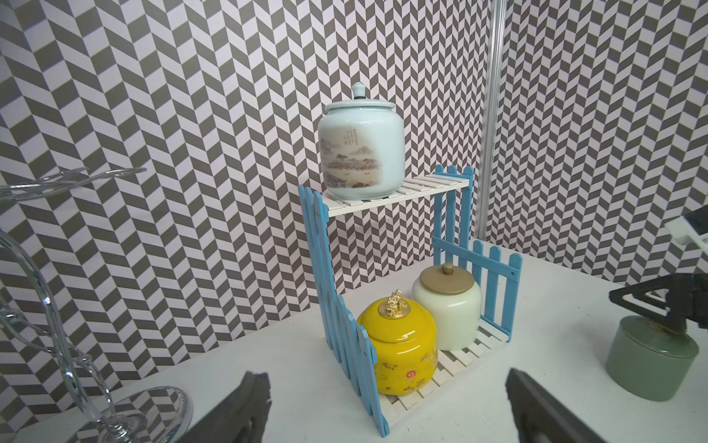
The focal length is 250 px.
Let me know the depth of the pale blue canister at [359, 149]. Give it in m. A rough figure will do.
Around 0.31 meters.

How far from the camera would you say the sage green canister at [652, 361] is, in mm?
I'd say 340 millimeters.

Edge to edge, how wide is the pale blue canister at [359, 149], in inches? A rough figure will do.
It measures about 5 inches.

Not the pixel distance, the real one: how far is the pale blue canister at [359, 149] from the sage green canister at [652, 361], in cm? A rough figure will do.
Estimated: 48 centimeters.

